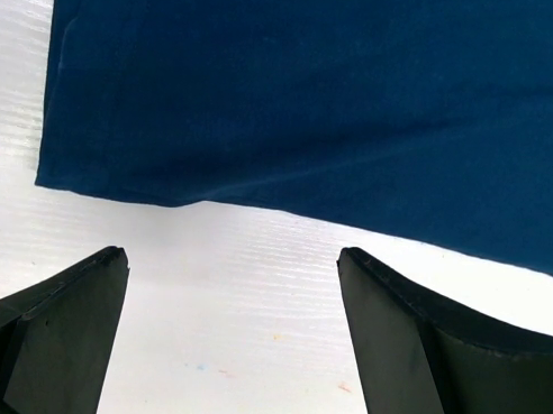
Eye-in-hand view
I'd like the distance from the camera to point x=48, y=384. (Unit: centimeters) I'd say 8.9 cm.
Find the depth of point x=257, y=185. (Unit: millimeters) Looks like 207 mm.
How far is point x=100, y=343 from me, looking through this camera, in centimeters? Its depth is about 12.0 cm.
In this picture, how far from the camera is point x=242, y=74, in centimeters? Point x=242, y=74 sits about 18.4 cm away.
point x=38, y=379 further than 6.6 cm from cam Yes
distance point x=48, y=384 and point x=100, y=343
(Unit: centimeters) 3.1 cm or so.
